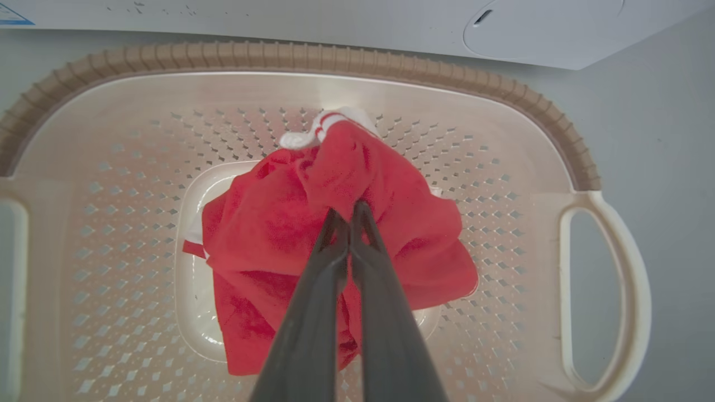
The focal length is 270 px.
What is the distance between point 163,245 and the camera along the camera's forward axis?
0.217 meters

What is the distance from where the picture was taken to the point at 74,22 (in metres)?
0.231

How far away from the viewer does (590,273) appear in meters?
0.308

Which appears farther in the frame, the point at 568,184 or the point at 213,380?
the point at 213,380

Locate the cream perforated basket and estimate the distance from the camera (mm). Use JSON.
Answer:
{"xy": [391, 61], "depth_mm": 137}

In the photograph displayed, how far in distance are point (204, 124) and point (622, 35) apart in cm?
33.7

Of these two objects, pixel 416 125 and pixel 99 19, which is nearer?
pixel 416 125

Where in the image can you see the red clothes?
(268,223)

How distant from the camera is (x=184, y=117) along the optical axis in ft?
0.539

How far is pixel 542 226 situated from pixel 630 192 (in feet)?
0.843

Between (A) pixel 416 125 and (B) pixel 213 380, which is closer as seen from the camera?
(A) pixel 416 125

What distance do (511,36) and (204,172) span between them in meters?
0.292

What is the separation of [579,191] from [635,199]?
0.273m

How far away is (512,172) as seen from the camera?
189 millimetres

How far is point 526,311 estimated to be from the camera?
0.189m

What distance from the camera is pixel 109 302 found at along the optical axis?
16.7 centimetres

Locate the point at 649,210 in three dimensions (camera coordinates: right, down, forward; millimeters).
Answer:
(364, 21, 323)

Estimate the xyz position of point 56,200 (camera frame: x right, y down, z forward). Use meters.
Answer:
(-0.151, 0.004, 0.131)

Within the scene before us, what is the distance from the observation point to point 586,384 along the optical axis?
0.470ft
